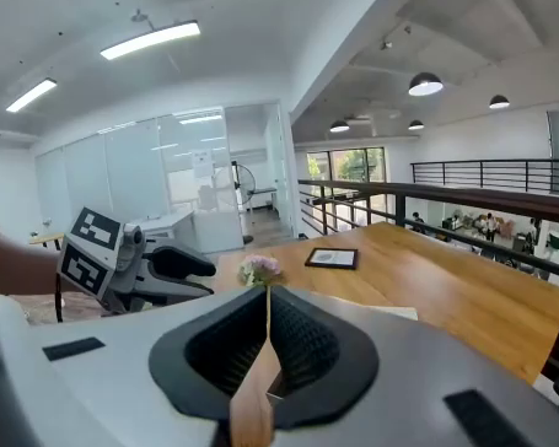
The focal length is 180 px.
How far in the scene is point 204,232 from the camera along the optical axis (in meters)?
2.87

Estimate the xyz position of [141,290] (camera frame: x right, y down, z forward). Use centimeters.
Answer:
(-15.7, 8.2, 18.3)

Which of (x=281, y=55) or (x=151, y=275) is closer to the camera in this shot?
(x=151, y=275)

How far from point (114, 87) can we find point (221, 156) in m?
2.40

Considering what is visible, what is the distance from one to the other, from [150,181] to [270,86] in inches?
97.24

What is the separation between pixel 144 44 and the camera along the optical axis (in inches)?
45.01

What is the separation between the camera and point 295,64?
205.5 centimetres

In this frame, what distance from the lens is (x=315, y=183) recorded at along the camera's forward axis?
96.95 inches

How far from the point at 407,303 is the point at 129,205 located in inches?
139.58

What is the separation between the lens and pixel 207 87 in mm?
2318

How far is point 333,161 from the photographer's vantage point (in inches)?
216.40

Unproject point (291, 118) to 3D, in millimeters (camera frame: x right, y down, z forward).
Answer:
(228, -1821, 2915)

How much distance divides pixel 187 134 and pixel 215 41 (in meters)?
1.57

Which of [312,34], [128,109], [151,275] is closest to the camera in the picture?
[151,275]

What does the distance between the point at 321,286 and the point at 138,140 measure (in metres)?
3.34

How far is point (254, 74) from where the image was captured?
2.38 metres

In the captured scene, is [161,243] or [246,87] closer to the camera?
[161,243]

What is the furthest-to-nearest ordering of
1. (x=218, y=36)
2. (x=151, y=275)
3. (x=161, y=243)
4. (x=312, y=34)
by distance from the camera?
1. (x=218, y=36)
2. (x=312, y=34)
3. (x=161, y=243)
4. (x=151, y=275)

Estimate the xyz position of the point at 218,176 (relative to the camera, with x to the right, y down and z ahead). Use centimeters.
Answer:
(-95.8, -72.4, 272.9)

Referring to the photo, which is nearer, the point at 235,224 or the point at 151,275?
the point at 151,275

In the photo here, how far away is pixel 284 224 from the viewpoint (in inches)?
151.35

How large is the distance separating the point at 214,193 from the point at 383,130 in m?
5.11

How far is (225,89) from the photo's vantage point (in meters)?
2.37
